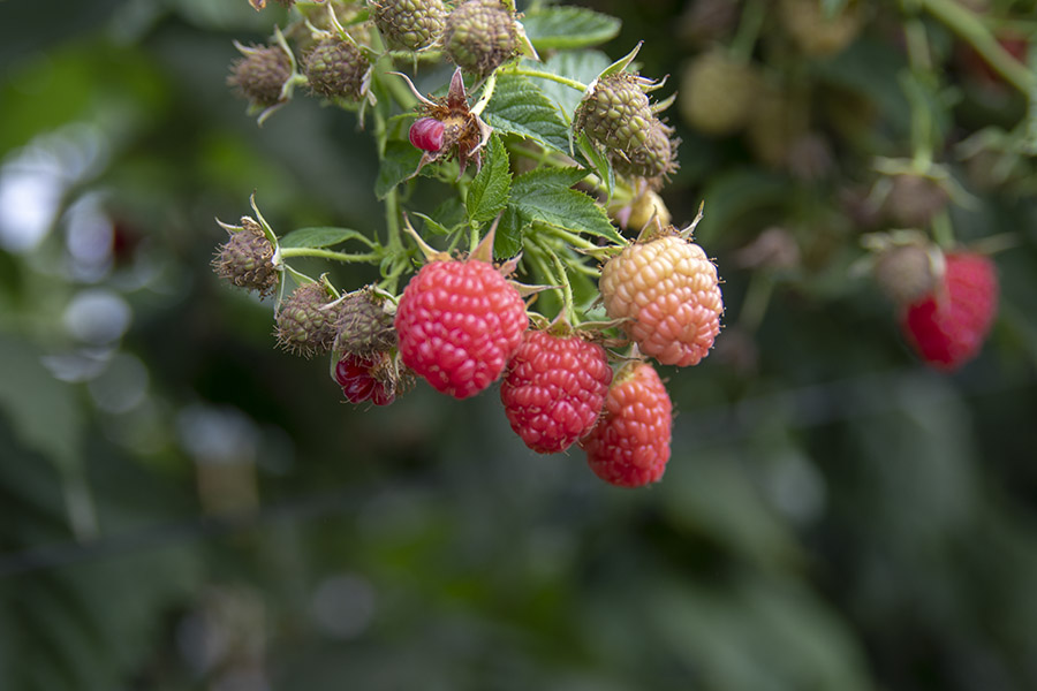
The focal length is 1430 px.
the unripe green raspberry at (717, 93) est. width: 1.9 cm
width of the ripe red raspberry at (460, 325) in scene: 2.1 cm
estimated depth of the thin green stem at (330, 255): 23.7 cm
line length the green leaf at (560, 204) to the thin green stem at (330, 255): 3.9 cm
